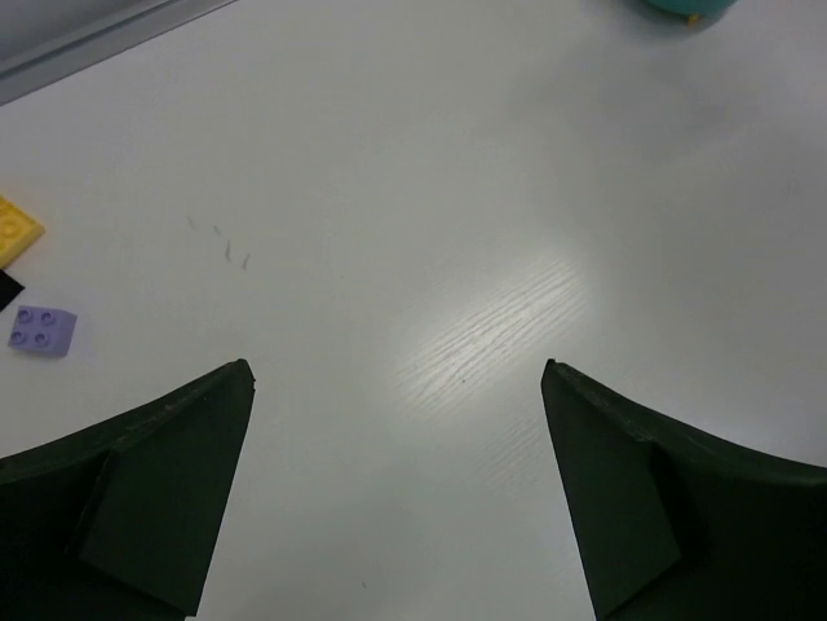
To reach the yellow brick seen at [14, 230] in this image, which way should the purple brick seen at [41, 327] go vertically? Up.
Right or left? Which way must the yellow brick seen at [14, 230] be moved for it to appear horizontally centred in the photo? Right.
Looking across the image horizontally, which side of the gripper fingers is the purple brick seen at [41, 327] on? Left.
